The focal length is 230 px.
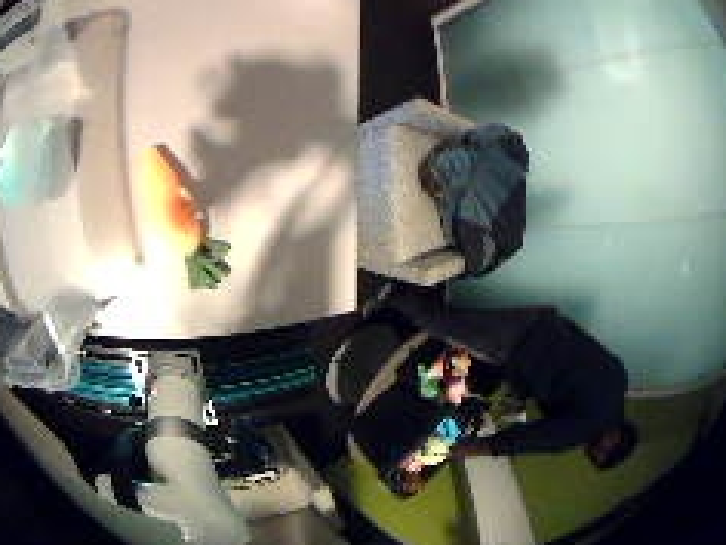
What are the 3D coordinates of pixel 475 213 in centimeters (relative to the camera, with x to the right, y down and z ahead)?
(60.9, -28.2, 114.6)

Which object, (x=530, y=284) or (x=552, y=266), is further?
(x=530, y=284)

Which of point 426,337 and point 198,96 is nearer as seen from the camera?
point 198,96

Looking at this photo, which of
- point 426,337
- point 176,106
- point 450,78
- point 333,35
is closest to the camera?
point 176,106

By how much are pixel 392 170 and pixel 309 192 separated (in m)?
0.669

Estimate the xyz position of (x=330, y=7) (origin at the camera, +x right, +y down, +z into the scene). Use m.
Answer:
(-0.080, -0.612, 0.301)

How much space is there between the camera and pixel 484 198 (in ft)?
3.708

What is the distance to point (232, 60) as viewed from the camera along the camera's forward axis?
245mm

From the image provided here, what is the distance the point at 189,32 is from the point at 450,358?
143.6 cm

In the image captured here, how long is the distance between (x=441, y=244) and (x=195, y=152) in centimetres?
118.6

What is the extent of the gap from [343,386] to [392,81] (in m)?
2.329

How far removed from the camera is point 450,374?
105.6cm

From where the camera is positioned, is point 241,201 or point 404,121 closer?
point 241,201

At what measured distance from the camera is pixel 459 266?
1103 millimetres

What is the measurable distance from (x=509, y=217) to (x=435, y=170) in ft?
1.693

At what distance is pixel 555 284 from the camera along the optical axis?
156.0 cm

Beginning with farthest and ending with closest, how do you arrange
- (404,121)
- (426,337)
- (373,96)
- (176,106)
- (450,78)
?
(450,78), (373,96), (426,337), (404,121), (176,106)

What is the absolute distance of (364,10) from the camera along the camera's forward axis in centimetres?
109.6

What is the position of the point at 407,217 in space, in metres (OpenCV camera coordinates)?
(0.207, -0.246, 1.031)

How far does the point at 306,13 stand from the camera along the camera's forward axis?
279 mm

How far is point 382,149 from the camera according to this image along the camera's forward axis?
0.972 m

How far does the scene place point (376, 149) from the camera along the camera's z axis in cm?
101.2

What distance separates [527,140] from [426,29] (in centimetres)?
176.8
